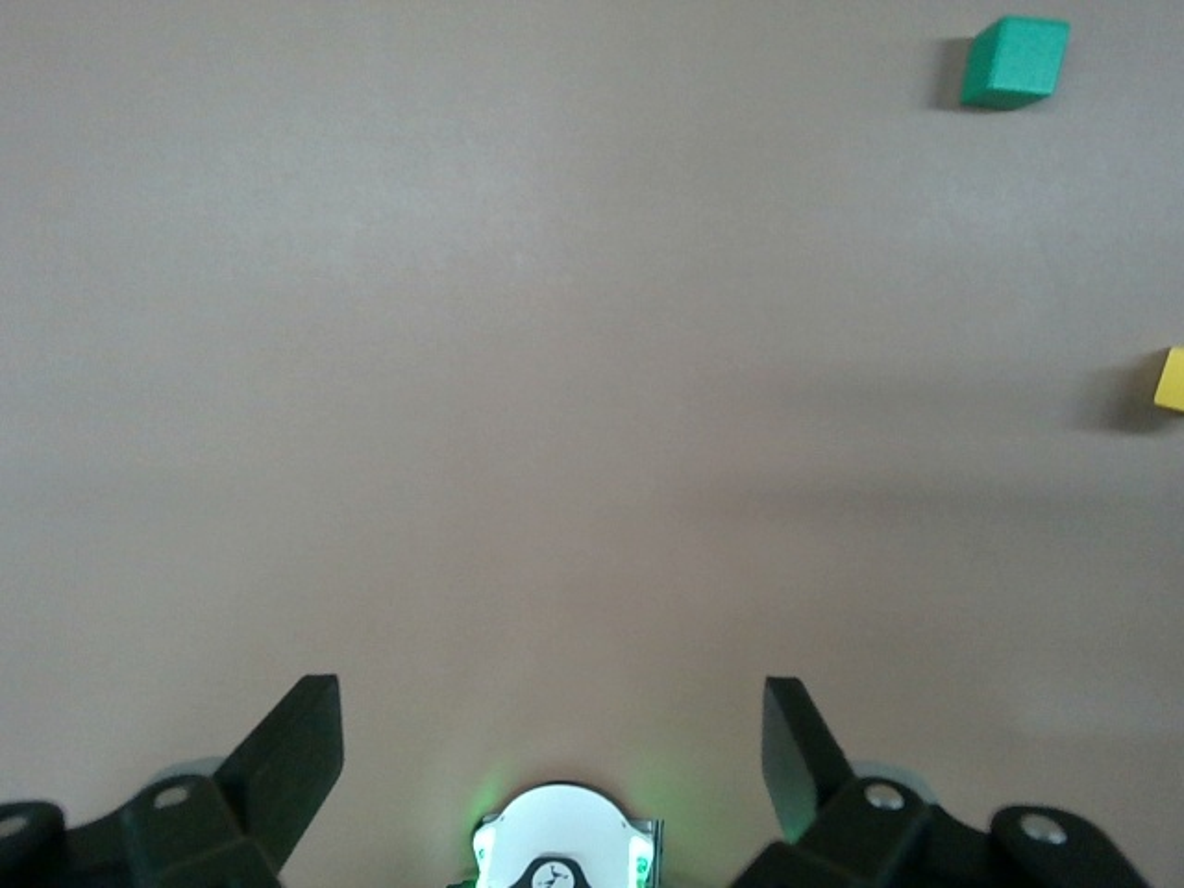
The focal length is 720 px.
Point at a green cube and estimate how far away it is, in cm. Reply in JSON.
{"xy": [1016, 61], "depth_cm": 52.4}
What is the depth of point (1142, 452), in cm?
63.3
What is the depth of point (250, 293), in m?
0.643
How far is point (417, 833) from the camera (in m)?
0.772
